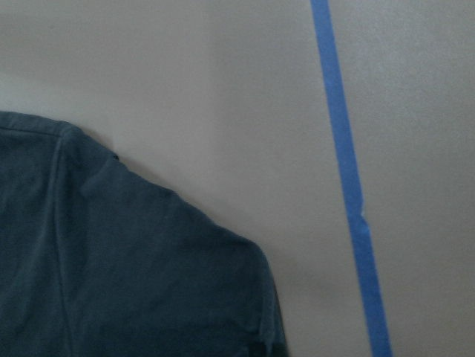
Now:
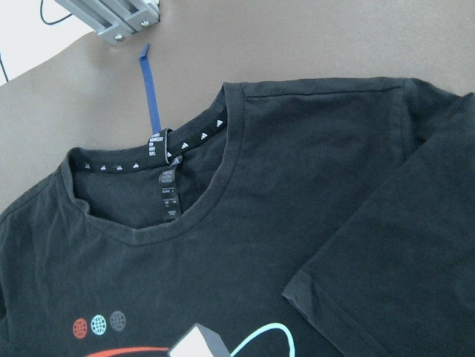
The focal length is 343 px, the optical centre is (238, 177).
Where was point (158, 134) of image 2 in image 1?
out of view
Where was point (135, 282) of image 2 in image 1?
out of view
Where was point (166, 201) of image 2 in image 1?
out of view
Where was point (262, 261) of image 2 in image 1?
out of view
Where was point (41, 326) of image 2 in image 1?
out of view
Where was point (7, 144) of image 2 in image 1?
out of view
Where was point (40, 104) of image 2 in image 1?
out of view
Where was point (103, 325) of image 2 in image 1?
out of view
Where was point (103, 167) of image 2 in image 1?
out of view
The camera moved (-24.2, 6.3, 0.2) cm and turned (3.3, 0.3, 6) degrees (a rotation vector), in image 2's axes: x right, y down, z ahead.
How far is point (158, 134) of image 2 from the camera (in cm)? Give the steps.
In image 1: out of view, so can't triangulate
Depth ≈ 32.0 cm
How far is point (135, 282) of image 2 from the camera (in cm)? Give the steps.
In image 1: out of view, so can't triangulate
Depth ≈ 31.3 cm
